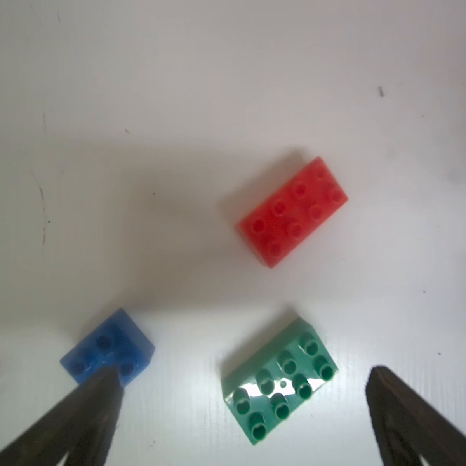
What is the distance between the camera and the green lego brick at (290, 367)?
~15.0 cm.

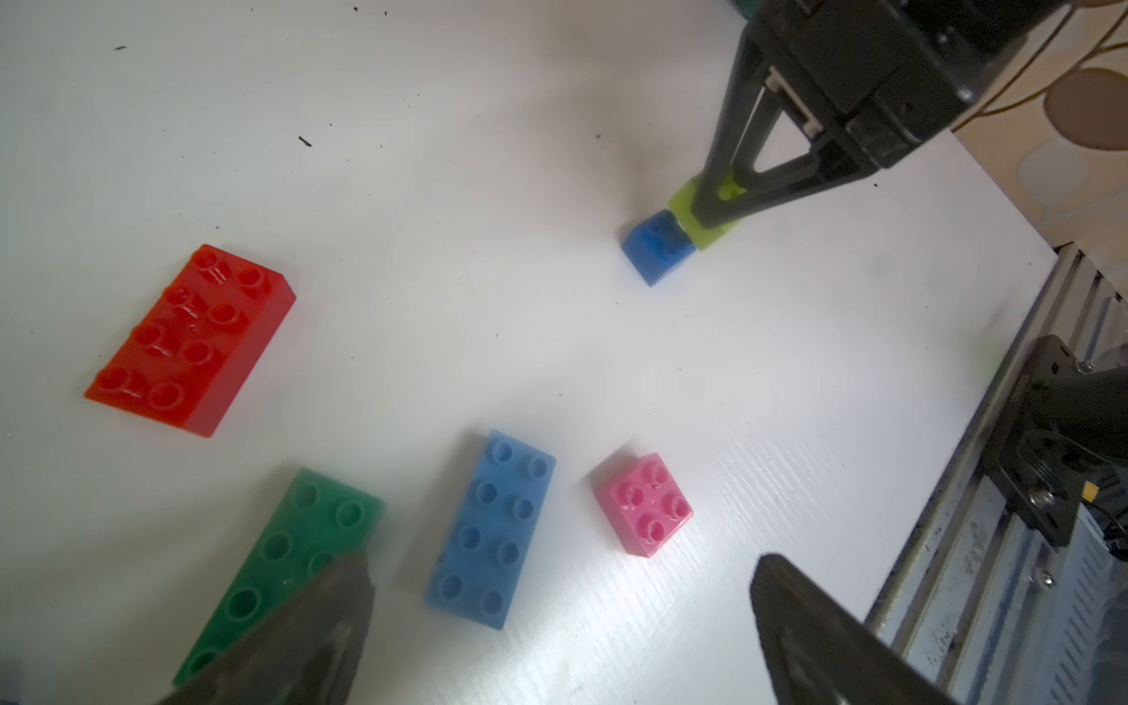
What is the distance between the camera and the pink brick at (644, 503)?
~17.7 cm.

